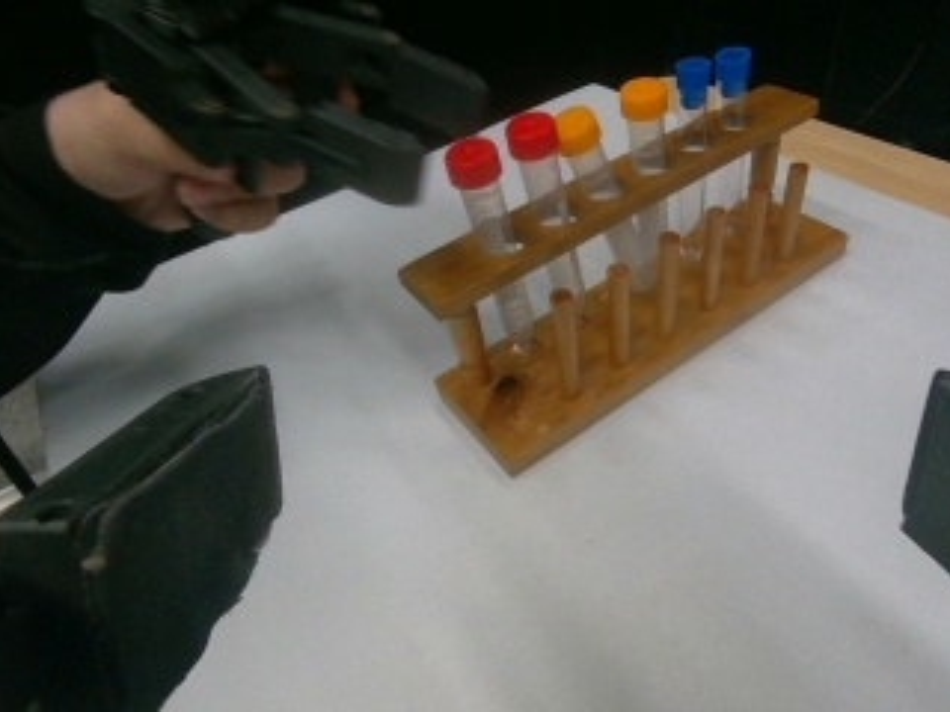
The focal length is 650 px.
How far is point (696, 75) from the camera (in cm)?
30.3
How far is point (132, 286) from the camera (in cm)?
33.0
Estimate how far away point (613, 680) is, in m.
0.226
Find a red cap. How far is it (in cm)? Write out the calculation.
Position in the image: (476, 170)
Edge pixels: (446, 163), (500, 163)
Apparent span = 500 - 446 = 54 px
Physical span ≈ 2.0 cm
Distance = focal length * physical span / apparent span = 650 * 2.0 / 54 = 24.1 cm
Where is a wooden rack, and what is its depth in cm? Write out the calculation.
Position in the image: (532, 399)
Edge pixels: (437, 380), (804, 197)
Apparent span = sqrt((804 - 437)^2 + (380 - 197)^2) = 410 px
Physical span ≈ 20.8 cm
Distance = focal length * physical span / apparent span = 650 * 20.8 / 410 = 33.0 cm
